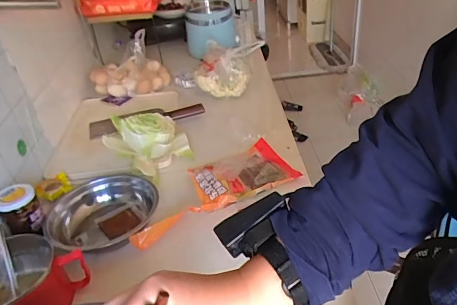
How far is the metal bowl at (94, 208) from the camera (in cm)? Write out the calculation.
Edge pixels: (45, 235), (157, 188)
Actual span: about 23.8 cm
Span in the image = sqrt((157 - 45)^2 + (235 - 188)^2) = 121 px
Focal length: about 380 px
Distance from the camera = focal length * actual span / span in the image = 380 * 23.8 / 121 = 74.7 cm
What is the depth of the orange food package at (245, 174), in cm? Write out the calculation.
Edge pixels: (201, 208), (298, 170)
Actual span: about 23.1 cm
Span in the image = sqrt((298 - 201)^2 + (208 - 170)^2) = 104 px
Distance from the camera = focal length * actual span / span in the image = 380 * 23.1 / 104 = 84.4 cm
